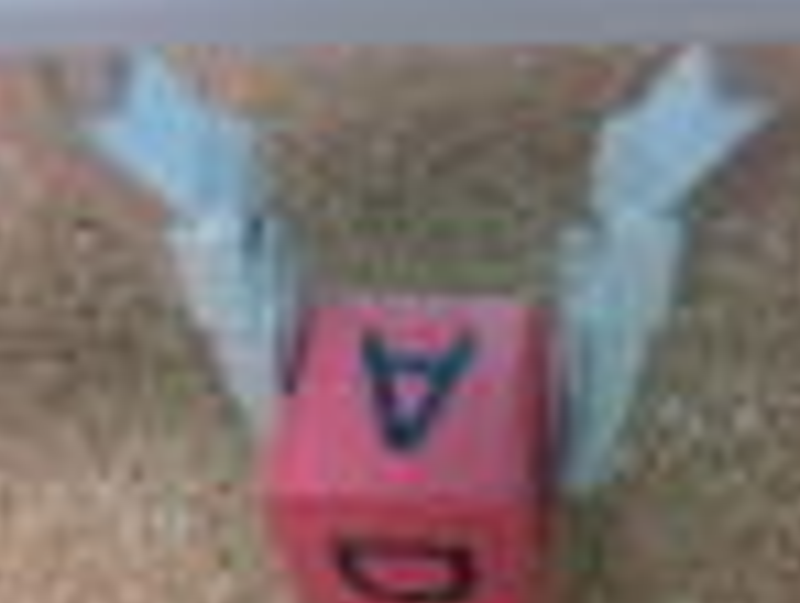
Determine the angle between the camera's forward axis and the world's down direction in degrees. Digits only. 46
